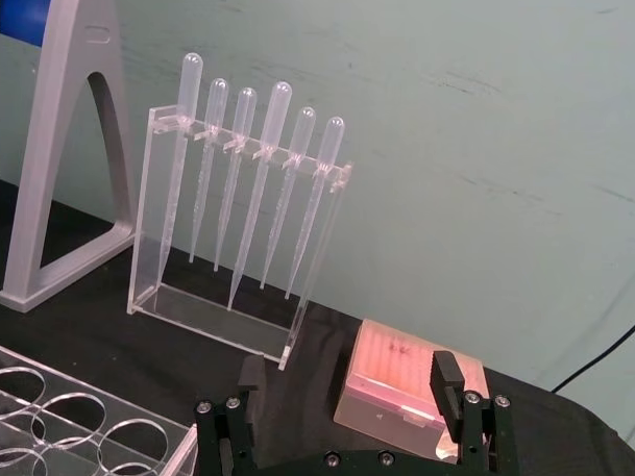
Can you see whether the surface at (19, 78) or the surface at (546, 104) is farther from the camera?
surface at (19, 78)
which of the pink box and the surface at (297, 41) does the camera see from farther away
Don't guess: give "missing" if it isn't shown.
surface at (297, 41)
